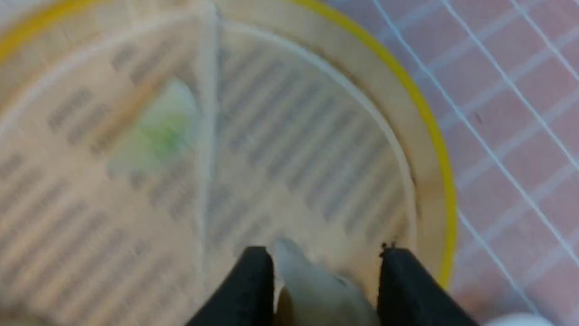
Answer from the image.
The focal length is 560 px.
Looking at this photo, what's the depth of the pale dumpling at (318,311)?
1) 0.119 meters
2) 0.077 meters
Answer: 1)
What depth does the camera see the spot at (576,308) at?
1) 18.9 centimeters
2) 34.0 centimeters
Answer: 2)
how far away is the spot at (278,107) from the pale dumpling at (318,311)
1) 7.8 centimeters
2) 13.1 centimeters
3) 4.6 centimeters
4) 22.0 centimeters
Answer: 4)
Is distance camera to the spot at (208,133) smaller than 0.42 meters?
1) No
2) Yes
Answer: 2)
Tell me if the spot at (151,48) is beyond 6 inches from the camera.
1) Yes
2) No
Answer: 1)
